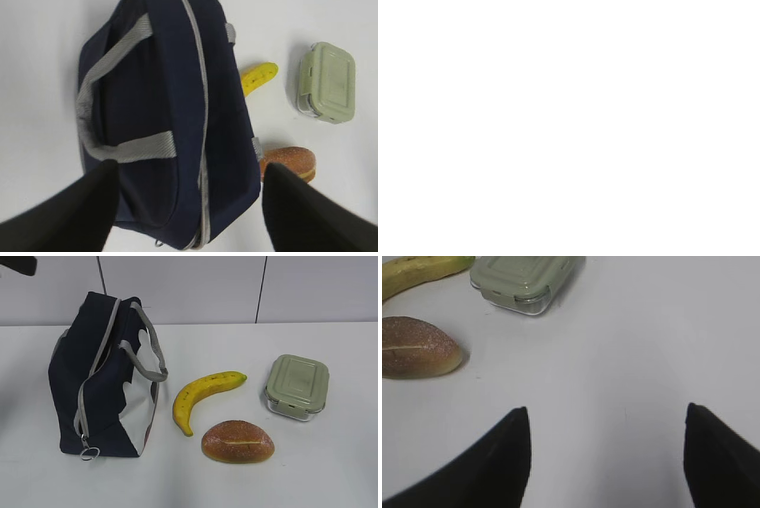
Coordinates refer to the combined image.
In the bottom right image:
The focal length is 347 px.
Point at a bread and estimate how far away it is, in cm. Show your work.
Location: (417, 346)
Endpoints: (423, 321), (423, 378)
Apparent size = 378 − 321 = 57 px
True size ≈ 6.1 cm
Distance from the camera = focal length × true size / apparent size = 347 × 6.1 / 57 = 37.1 cm
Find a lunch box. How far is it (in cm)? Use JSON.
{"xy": [527, 265], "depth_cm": 42.1}
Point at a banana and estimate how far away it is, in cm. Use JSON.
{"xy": [421, 268], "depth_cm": 47.1}
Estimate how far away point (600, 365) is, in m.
0.40
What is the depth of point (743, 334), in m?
0.42
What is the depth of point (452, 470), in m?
0.08
